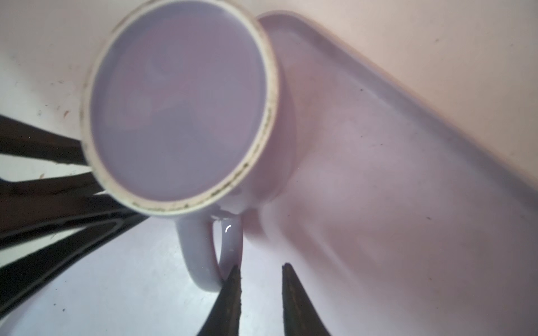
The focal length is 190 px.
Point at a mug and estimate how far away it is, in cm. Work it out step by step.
Position in the image: (187, 118)
Opposite edges: (121, 203), (274, 54)
Size in the image = sqrt((274 - 121)**2 + (203 - 54)**2) = 214 px
Physical size ~ 6.3 cm
Distance from the camera = focal length * physical size / size in the image = 190 * 6.3 / 214 = 5.6 cm
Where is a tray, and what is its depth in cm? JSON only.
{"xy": [400, 222], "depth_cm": 12.1}
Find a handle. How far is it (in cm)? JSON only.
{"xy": [208, 273], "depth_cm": 8.0}
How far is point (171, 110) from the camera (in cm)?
6.3
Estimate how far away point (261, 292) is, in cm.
13.4
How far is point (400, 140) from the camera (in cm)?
12.6
